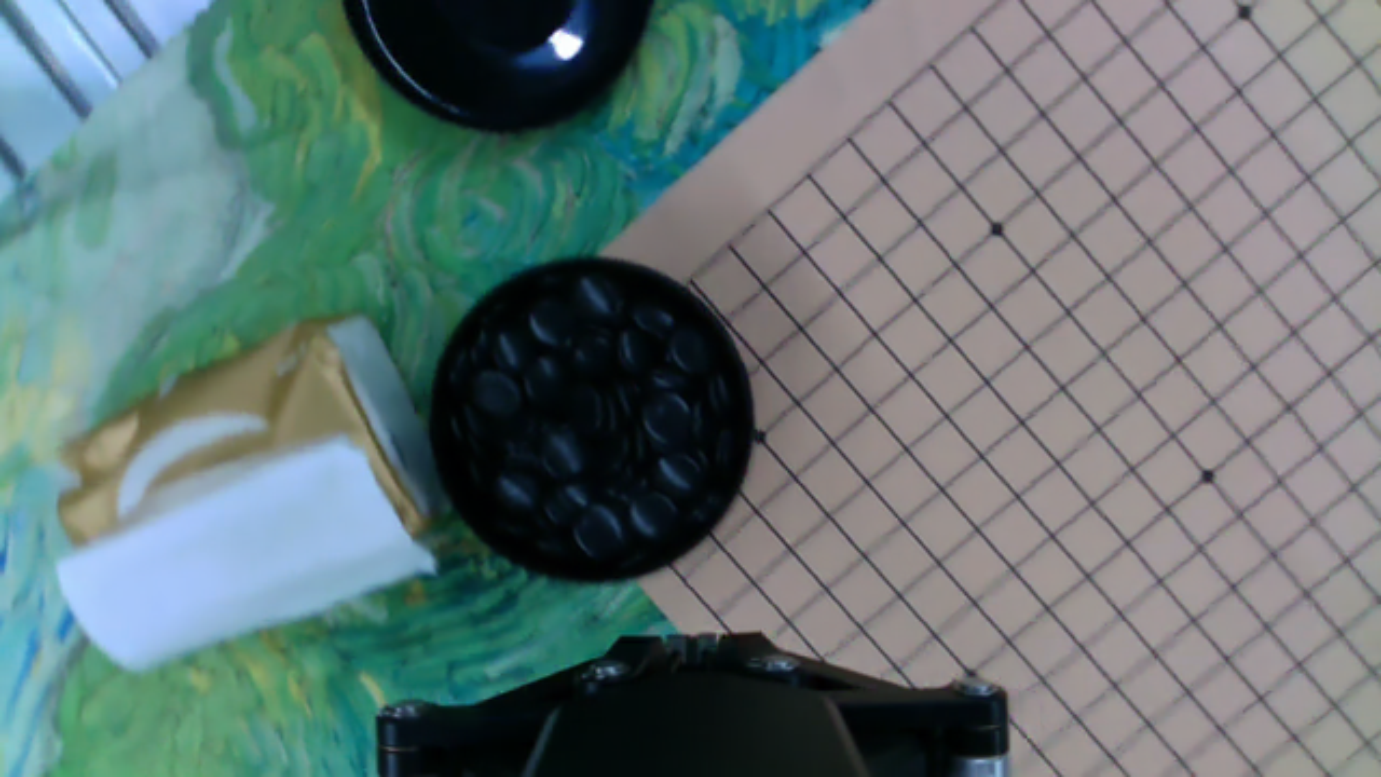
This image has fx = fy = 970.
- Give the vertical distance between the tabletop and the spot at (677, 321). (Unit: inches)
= 1.5
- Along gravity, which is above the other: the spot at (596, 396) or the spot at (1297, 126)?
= spot at (596, 396)
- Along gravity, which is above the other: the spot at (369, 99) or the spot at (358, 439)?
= spot at (358, 439)
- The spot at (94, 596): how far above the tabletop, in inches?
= 2.4
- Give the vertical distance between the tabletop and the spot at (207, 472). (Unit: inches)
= 2.4
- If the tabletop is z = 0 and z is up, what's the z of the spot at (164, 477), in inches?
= 2.5
